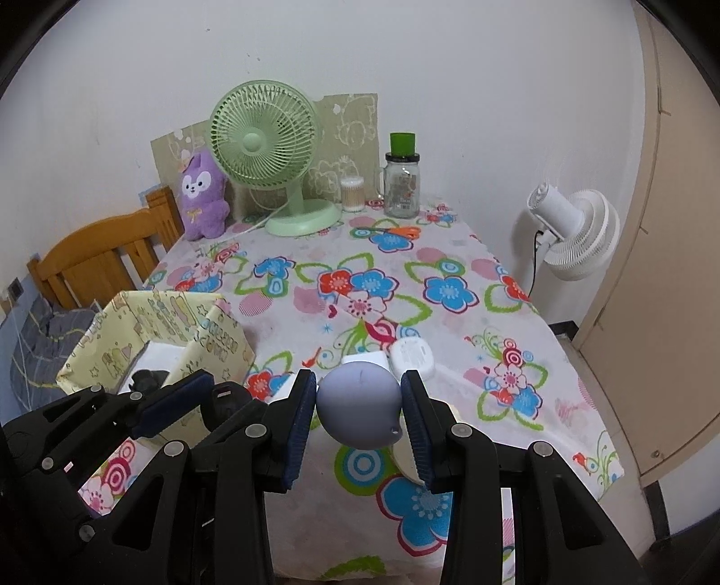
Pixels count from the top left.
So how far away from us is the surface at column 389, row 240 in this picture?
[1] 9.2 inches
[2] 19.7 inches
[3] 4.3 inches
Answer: [2] 19.7 inches
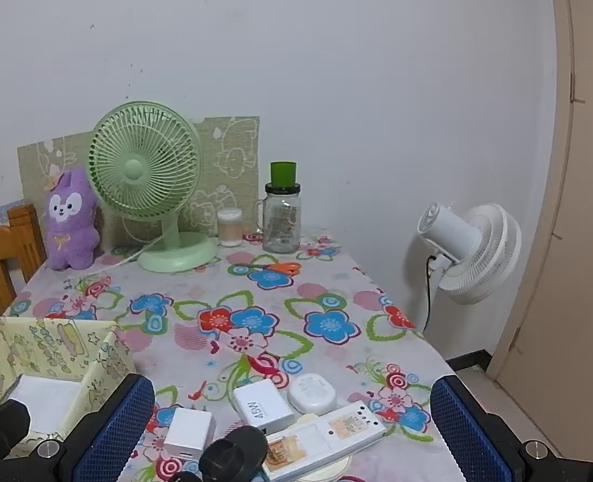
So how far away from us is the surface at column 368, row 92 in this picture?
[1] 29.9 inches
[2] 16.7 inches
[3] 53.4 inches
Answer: [1] 29.9 inches
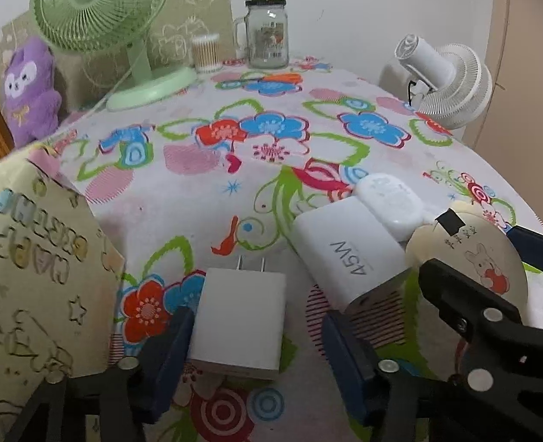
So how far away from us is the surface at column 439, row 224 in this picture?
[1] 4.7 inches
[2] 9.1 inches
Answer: [1] 4.7 inches
